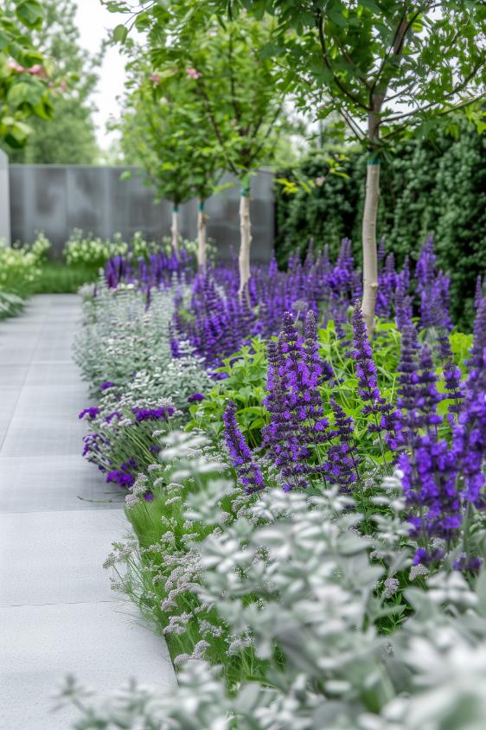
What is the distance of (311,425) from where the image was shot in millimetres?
3076

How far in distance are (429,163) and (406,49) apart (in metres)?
4.88

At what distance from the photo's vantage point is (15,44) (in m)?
3.12

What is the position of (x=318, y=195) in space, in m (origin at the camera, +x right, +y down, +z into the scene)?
(1.21, -2.71, 12.81)

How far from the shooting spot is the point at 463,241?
7934mm

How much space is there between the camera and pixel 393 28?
4035 mm

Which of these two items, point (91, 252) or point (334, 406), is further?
point (91, 252)

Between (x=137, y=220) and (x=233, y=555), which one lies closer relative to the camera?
(x=233, y=555)

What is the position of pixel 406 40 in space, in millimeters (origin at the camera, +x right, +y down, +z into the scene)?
(955, -1902, 4703)

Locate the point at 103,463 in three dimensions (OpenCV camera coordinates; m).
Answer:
(-0.79, 0.56, 4.55)

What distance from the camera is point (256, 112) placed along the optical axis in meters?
8.01

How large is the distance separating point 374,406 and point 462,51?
236cm

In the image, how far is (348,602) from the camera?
119 centimetres

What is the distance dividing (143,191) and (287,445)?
589 inches

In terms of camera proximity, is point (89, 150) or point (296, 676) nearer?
point (296, 676)

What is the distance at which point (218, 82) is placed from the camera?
26.3 ft

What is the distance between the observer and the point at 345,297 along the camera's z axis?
22.4 ft

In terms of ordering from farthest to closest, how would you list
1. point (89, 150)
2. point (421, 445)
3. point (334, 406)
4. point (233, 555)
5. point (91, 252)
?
point (89, 150), point (91, 252), point (334, 406), point (421, 445), point (233, 555)

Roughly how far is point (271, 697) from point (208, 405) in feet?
8.90

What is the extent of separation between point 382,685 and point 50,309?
12293 mm

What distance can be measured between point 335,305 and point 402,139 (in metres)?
1.71

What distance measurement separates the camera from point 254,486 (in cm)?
298

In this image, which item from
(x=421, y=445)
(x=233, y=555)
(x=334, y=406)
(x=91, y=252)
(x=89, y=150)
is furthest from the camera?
(x=89, y=150)
